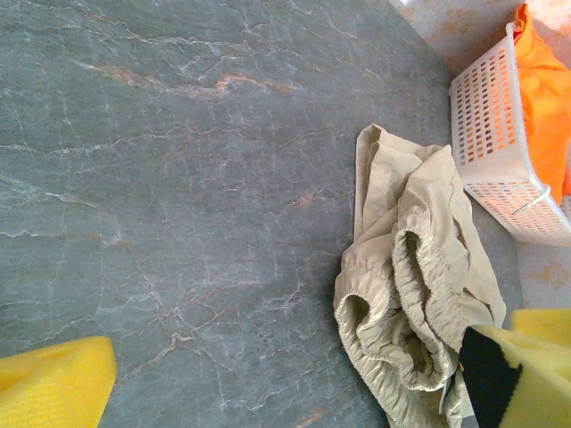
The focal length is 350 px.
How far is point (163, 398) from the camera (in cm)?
19.3
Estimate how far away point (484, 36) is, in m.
0.583
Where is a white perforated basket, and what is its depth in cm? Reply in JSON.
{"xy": [492, 160], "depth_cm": 45.1}
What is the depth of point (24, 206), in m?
0.168
